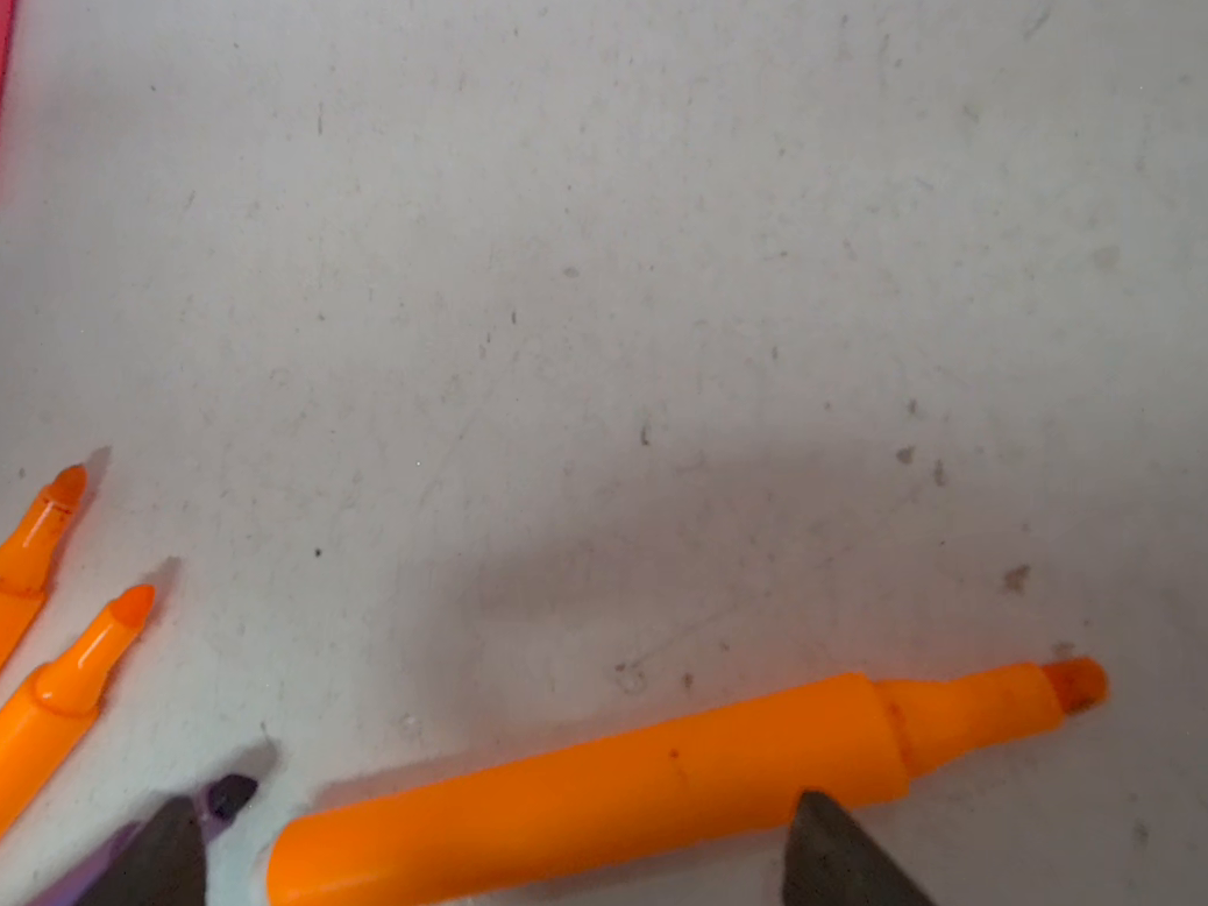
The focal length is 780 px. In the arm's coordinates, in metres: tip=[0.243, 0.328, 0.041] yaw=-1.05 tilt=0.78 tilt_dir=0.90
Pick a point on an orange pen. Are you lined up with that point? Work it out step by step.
Orange pen: pixel (639, 793)
Spot straight below the gripper: (541, 802)
Error right in the picture ≈ 0.014 m
Error up in the picture ≈ 0.002 m
Picture right, in the arm's axes = (cos(yaw), sin(yaw)) = (cos(-1.05), sin(-1.05)) = (0.498, -0.867)
Picture up, in the arm's axes = (-sin(yaw), cos(yaw)) = (0.867, 0.498)
Move = error right × picture right + error up × picture up = 0.014 × (0.498, -0.867) + 0.002 × (0.867, 0.498) = (0.009, -0.011) m
Target = tip + move = (0.243, 0.328) + (0.009, -0.011) = (0.252, 0.317) m
Distance to move = √(0.009² + (-0.011)²) = 0.014 m
Lined up (within 0.02 m)? 0.014 < 0.02, so yes
